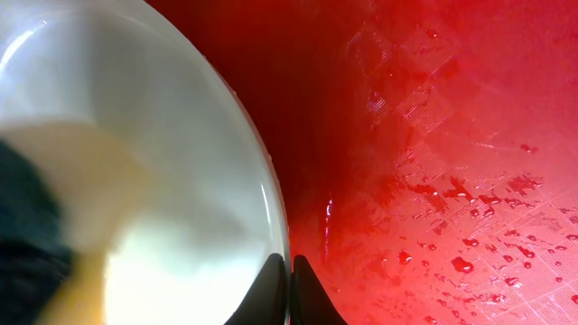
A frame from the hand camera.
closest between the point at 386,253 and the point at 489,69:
The point at 489,69
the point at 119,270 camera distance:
15 cm
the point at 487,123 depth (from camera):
8 cm
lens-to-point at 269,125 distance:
11 cm
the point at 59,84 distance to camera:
13 cm
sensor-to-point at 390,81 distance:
9 cm
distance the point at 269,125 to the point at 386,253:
6 cm
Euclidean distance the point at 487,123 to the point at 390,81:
3 cm
